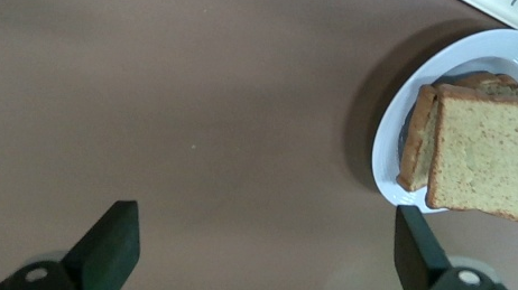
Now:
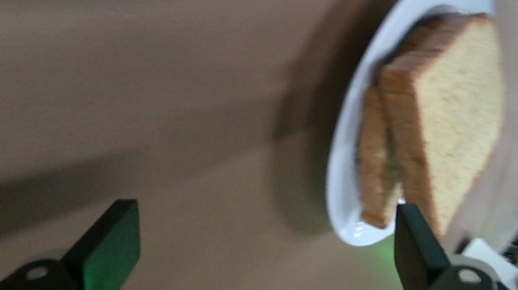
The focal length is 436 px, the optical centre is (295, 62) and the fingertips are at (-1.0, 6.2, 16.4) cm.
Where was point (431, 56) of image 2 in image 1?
[478, 97]
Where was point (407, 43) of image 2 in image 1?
[467, 78]
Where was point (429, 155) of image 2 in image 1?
[443, 149]
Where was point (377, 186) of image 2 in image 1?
[412, 156]
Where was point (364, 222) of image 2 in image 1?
[398, 183]
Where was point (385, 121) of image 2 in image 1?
[428, 110]
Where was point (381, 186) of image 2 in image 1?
[415, 156]
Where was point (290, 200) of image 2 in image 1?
[353, 149]
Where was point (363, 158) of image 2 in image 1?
[409, 133]
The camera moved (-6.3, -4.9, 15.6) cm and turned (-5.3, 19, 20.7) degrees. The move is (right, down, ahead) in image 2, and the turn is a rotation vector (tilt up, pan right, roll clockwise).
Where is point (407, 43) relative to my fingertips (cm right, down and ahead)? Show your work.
In image 1: (467, 78)
Lens distortion: small
Corrected for the turn = (467, 78) rotated by (5.3, -19, -20.7) degrees = (306, 5)
Shift in x = 306 − 407 = -101 px
Pixels from centre = 306 − 295 = 11 px
Depth = (focal length × move right − pixels from centre × move ahead) / shift = (436 × (-6.3) − 11 × 15.6) / (-101) = (-2746.8 − 171.6) / (-101) = -2918.4 / (-101) = 28.9 cm
Right of the camera = (x − centre x) × depth / focal length = (407 − 295) × 28.9 / 436 = 7.4 cm
Down from the camera = (y − centre y) × depth / focal length = (43 − 62) × 28.9 / 436 = -1.3 cm
Offset = (right, down, depth) − fingertips = (7.4, -1.3, 28.9) − (-1.0, 6.2, 16.4) = (8.4, -7.5, 12.5) cm
Would closing now pinch that exact spot? no
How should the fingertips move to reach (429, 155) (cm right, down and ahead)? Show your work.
In image 1: (443, 149)
Lens distortion: small
Corrected for the turn = (443, 149) rotated by (5.3, -19, -20.7) degrees = (308, 75)
Shift in x = 308 − 429 = -121 px
Pixels from centre = 308 − 295 = 13 px
Depth = (focal length × move right − pixels from centre × move ahead) / shift = (436 × (-6.3) − 13 × 15.6) / (-121) = (-2746.8 − 202.8) / (-121) = -2949.6 / (-121) = 24.4 cm
Right of the camera = (x − centre x) × depth / focal length = (429 − 295) × 24.4 / 436 = 7.5 cm
Down from the camera = (y − centre y) × depth / focal length = (155 − 62) × 24.4 / 436 = 5.2 cm
Offset = (right, down, depth) − fingertips = (7.5, 5.2, 24.4) − (-1.0, 6.2, 16.4) = (8.5, -1.0, 8.0) cm
Would closing now pinch that exact spot? no
